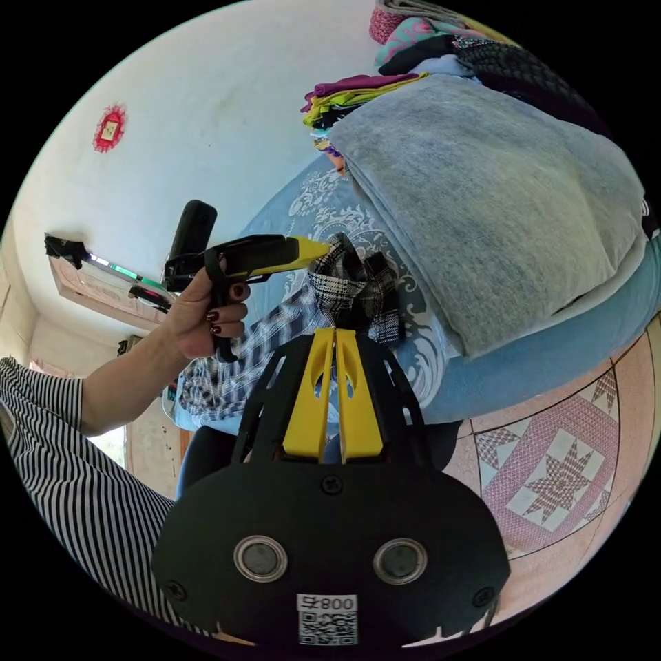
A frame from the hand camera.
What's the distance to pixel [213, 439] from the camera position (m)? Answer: 0.595m
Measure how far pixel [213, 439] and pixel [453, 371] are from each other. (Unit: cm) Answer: 78.3cm
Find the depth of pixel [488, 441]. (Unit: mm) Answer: 580mm
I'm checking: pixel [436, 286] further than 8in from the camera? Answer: No
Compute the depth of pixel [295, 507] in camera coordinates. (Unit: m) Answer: 0.039m
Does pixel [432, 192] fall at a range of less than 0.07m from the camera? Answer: No
